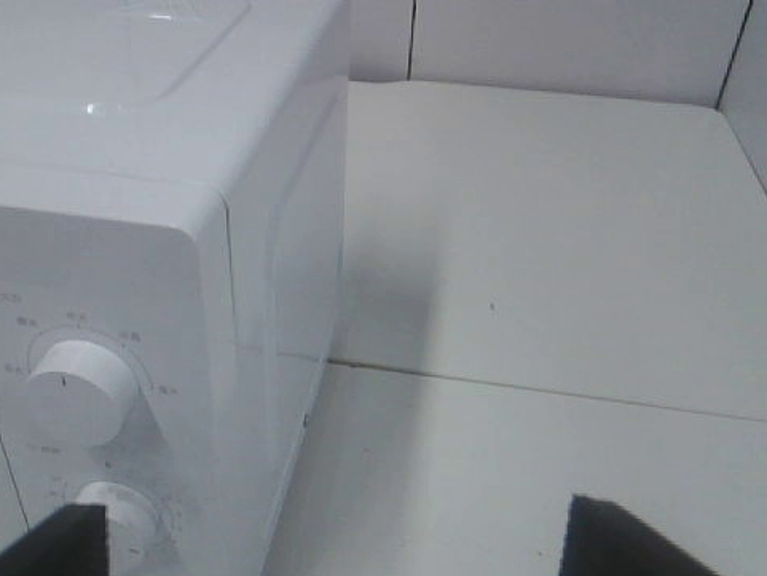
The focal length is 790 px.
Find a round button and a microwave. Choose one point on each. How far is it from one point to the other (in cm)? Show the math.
Round button: pixel (82, 390), depth ~ 28.0 cm
Microwave: pixel (85, 192), depth ~ 26.8 cm
Offset across the image ~ 6.7 cm
Depth offset = 28.0 - 26.8 = 1.2 cm
Total distance = sqrt(offset across the image**2 + depth offset**2) = sqrt(6.7**2 + 1.2**2) = 6.8 cm
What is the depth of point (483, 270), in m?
0.696
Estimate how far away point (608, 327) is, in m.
0.633
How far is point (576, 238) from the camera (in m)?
0.740
